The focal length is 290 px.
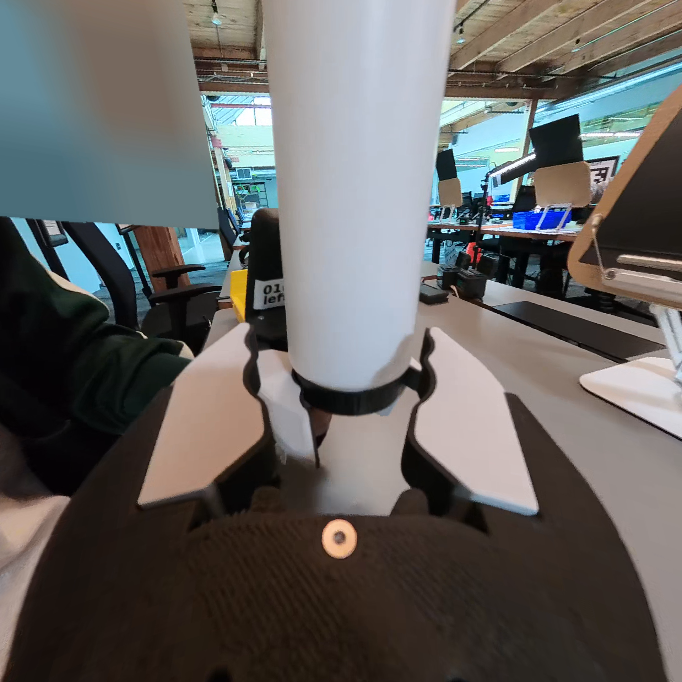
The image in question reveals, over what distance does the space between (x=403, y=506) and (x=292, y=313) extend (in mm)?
102

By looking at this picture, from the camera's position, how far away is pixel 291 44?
0.302 ft

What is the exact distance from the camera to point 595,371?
1.274 feet

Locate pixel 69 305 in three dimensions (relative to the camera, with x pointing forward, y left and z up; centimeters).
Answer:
(31.6, 30.0, 3.9)

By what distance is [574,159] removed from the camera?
1530 mm

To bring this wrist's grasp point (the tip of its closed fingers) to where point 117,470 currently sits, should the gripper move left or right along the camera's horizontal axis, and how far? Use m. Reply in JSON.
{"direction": "left", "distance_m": 0.050}

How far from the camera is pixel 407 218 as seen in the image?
0.114 meters

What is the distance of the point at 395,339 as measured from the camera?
13.8cm

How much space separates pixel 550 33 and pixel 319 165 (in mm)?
7927

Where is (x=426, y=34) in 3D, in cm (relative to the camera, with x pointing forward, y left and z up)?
(9.1, -2.7, 9.8)

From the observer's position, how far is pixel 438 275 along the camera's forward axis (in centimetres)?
80.2

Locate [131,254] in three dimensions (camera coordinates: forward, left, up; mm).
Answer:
(1536, 1122, 464)

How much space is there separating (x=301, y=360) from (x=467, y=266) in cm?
73.4

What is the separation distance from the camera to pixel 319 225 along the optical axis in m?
0.112

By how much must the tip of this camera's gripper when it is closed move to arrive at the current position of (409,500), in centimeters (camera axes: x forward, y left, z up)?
(-8.6, -1.5, -4.0)

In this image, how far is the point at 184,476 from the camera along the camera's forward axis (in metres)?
0.064

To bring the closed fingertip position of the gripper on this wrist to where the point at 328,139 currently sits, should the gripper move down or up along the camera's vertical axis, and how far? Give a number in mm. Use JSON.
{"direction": "up", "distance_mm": 63}

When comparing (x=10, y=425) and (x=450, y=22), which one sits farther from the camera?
(x=10, y=425)

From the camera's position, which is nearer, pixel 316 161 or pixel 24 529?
pixel 316 161

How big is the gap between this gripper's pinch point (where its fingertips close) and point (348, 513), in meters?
0.169

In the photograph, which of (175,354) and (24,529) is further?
(175,354)

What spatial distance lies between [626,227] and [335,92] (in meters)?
0.363

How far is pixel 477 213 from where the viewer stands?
2822 mm

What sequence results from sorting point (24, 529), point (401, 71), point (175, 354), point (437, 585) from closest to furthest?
1. point (437, 585)
2. point (401, 71)
3. point (24, 529)
4. point (175, 354)

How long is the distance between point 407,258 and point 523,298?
68.0 cm

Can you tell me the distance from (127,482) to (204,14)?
240.05 inches

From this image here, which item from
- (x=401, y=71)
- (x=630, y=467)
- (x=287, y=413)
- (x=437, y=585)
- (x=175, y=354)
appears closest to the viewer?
(x=437, y=585)
